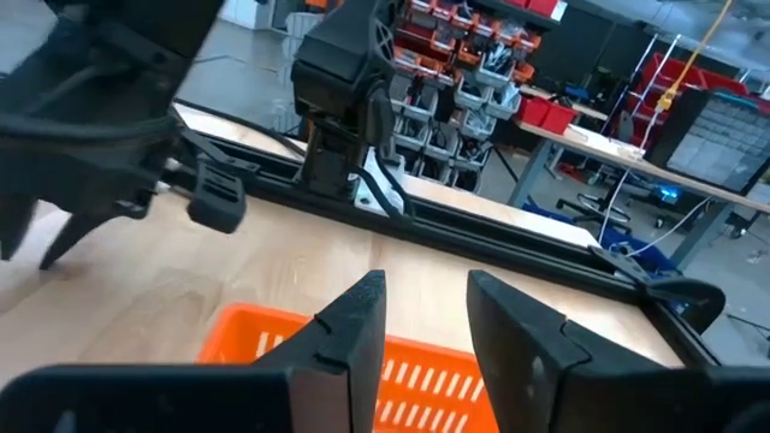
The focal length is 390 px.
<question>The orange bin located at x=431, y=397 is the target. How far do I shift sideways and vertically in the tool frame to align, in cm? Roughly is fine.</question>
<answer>1cm right, 10cm down.</answer>
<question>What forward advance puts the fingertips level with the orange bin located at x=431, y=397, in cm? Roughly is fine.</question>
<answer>6cm.</answer>
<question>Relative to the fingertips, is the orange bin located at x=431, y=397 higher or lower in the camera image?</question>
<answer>Lower.</answer>
